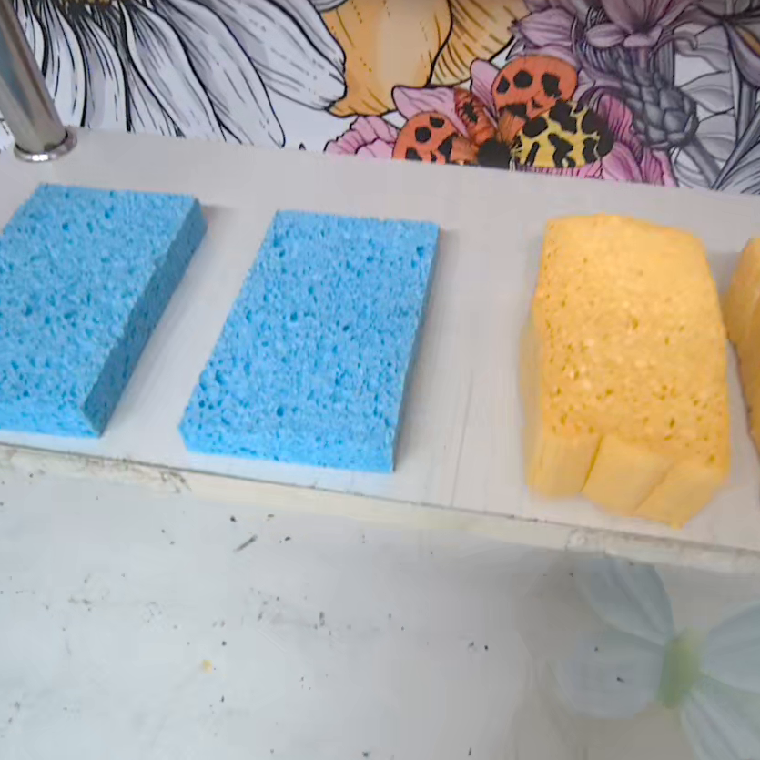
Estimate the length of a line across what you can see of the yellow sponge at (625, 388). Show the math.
True size ≈ 11.1 cm
Edges: (625, 217), (625, 513)
Size in pixels = 513 − 217 = 296 px
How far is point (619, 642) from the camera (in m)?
0.249
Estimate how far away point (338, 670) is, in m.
0.241
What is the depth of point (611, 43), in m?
0.378
